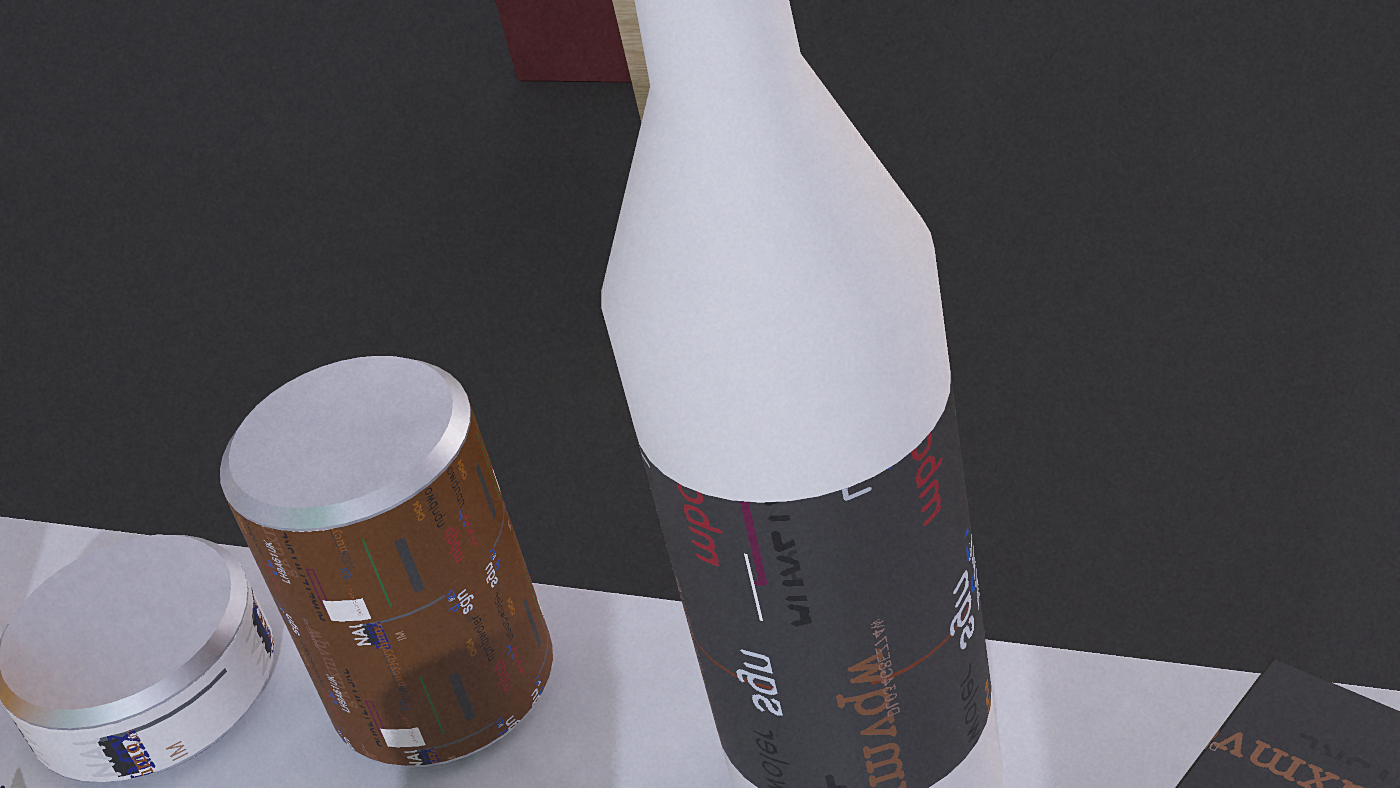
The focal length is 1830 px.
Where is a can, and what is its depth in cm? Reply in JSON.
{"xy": [135, 658], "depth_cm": 57.7}
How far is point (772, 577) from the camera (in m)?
0.42
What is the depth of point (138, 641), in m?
0.58
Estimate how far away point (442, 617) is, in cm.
52.8
